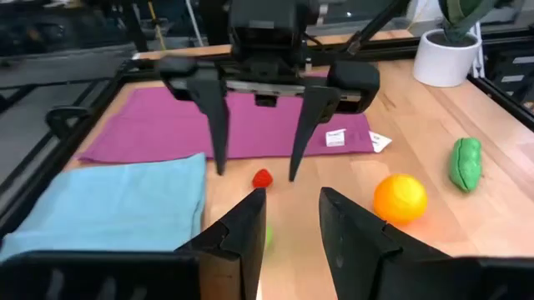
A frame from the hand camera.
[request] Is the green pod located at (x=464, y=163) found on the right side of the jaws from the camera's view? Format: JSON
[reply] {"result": true}
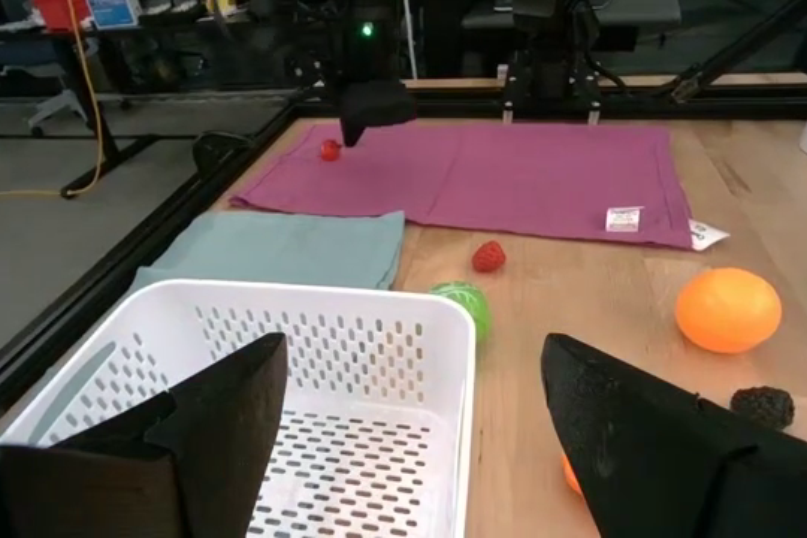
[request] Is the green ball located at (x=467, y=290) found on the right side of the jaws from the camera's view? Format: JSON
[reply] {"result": true}
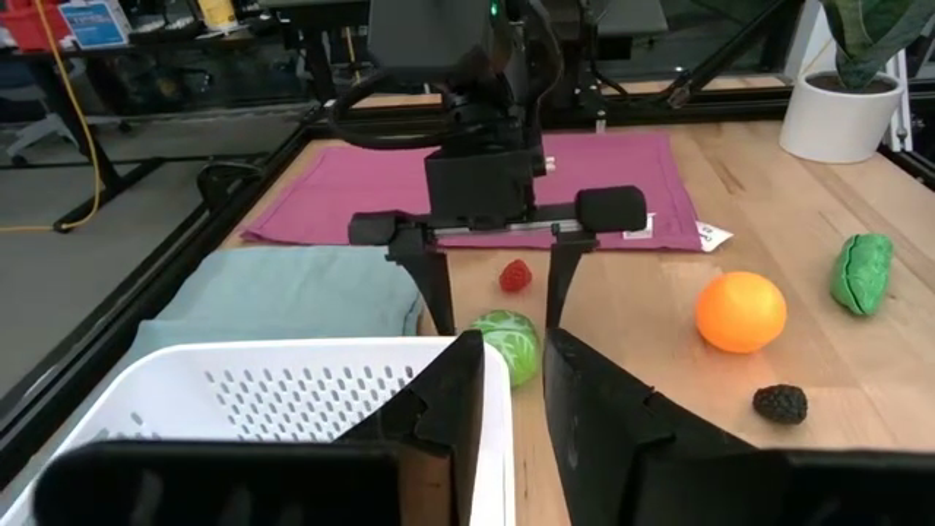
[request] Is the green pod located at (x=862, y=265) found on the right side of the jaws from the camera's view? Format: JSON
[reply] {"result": true}
